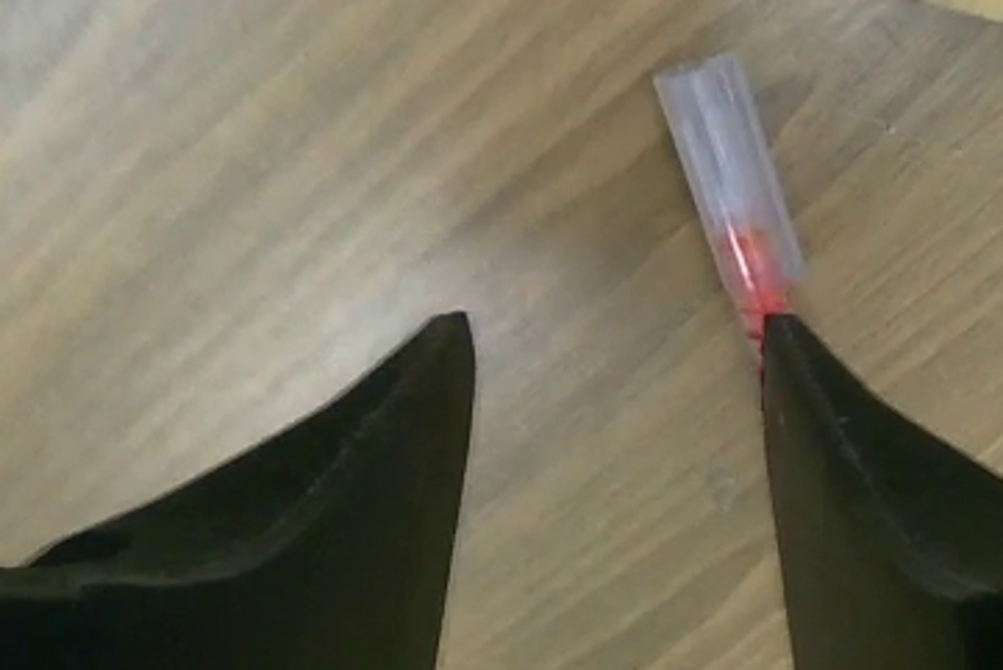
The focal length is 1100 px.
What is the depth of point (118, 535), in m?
0.079
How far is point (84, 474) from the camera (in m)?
0.207
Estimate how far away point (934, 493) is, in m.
0.085
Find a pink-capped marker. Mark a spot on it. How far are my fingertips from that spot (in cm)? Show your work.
Where the fingertips would meet: pixel (613, 339), depth ≈ 14.9 cm
Pink-capped marker: pixel (709, 104), depth ≈ 18.7 cm
Ahead = object depth − fingertip depth = 18.7 − 14.9 = 3.8 cm
Right of the fingertips ≈ 1.5 cm
Down from the fingertips ≈ -3.5 cm
Distance = √(ahead² + right² + down²) = √(3.8² + 1.5² + (-3.5)²) = 5.4 cm
